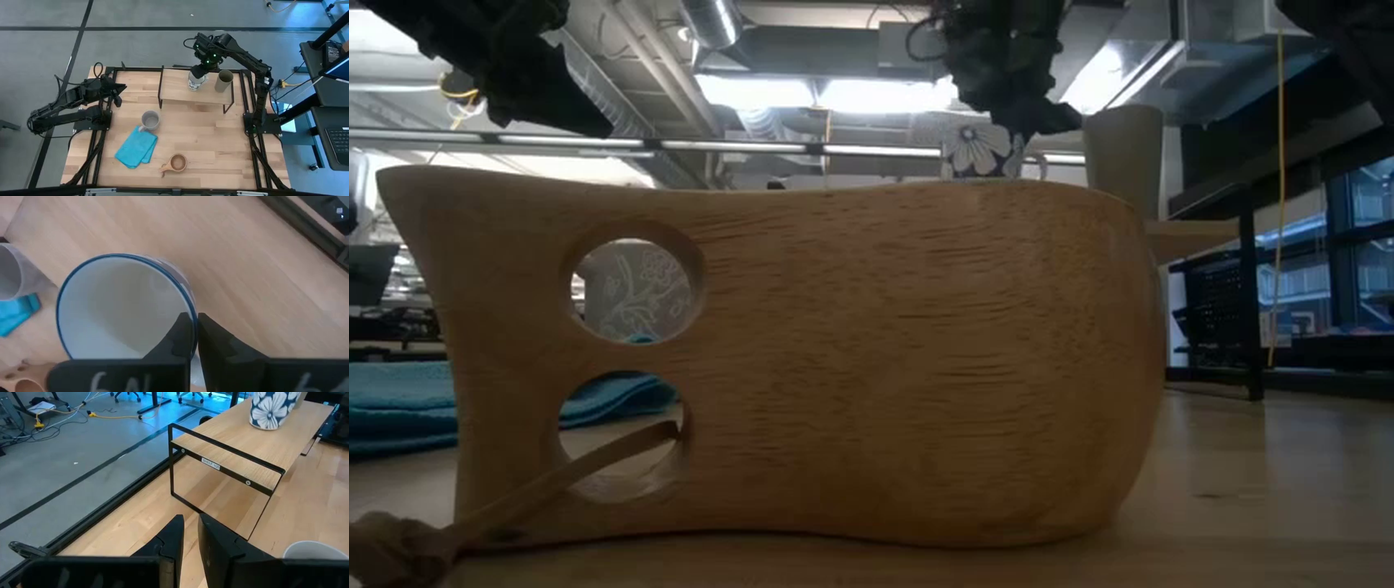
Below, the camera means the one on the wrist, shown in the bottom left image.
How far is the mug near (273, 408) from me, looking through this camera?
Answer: Estimated at 34.3 cm.
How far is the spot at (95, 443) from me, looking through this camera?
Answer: Estimated at 219.7 cm.
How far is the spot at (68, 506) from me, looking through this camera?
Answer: Estimated at 150.1 cm.
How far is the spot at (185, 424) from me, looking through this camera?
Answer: Estimated at 252.1 cm.
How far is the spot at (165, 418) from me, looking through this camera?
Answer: Estimated at 267.7 cm.
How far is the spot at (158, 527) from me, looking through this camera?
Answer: Estimated at 37.8 cm.
